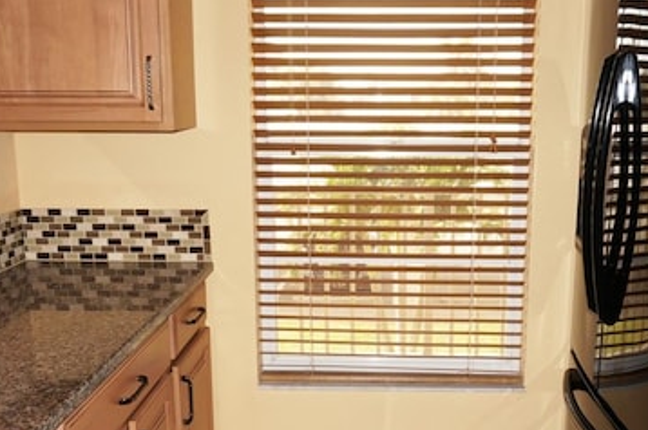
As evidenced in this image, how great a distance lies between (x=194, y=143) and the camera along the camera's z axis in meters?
2.52

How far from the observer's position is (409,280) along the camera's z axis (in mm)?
2511

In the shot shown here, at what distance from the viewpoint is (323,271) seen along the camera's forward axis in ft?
8.35

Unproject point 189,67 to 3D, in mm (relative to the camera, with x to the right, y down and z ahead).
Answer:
(-417, -456, 2391)

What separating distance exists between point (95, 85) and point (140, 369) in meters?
0.83

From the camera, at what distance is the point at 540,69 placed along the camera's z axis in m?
2.38

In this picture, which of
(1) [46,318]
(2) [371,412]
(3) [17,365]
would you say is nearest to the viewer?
(3) [17,365]

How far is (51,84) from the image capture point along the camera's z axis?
2155 millimetres

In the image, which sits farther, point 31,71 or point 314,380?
point 314,380

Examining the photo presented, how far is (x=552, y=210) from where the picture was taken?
7.99 feet

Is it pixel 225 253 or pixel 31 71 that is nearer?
pixel 31 71

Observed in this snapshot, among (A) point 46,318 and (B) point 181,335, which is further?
(B) point 181,335

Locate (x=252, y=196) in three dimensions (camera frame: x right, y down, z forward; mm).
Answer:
(-237, -61, 2524)

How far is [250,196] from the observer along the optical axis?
252 cm

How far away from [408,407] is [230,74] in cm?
128

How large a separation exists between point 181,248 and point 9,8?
2.88 feet

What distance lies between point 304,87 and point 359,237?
52 centimetres

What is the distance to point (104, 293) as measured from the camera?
211 centimetres

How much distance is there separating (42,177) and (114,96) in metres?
0.59

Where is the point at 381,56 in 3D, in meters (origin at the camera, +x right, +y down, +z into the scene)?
(0.18, -0.50, 2.41)

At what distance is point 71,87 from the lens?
2.15 metres

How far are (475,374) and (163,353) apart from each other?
3.67ft

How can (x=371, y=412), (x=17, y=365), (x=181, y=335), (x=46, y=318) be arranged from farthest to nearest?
(x=371, y=412)
(x=181, y=335)
(x=46, y=318)
(x=17, y=365)
